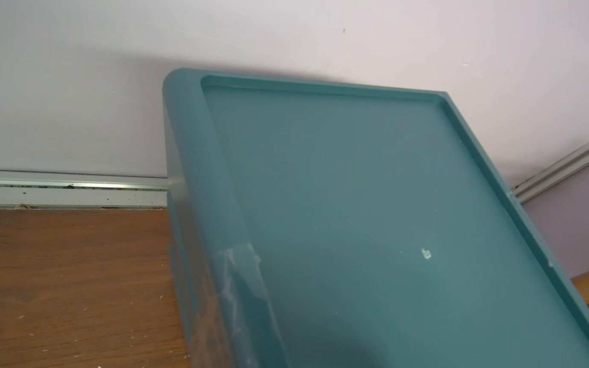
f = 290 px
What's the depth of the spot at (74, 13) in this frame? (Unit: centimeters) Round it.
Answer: roughly 22 centimeters
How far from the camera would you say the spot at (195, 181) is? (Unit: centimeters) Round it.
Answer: roughly 10 centimeters
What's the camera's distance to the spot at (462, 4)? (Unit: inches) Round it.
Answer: roughly 11 inches
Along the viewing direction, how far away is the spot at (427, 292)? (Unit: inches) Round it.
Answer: roughly 5 inches
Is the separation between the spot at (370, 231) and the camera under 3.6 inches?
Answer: no
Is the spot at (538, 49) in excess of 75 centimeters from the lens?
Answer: no
